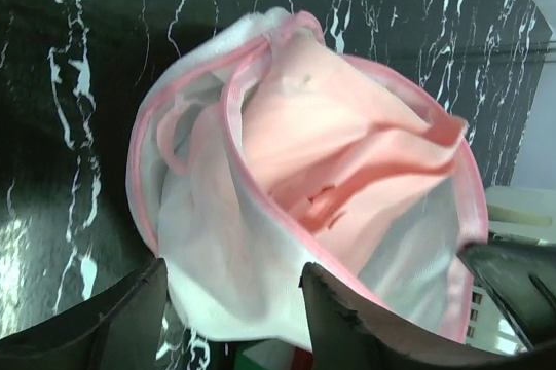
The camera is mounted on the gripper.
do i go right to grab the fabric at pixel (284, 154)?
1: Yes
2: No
1: Yes
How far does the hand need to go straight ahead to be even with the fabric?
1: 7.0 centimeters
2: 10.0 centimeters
1: 7.0 centimeters
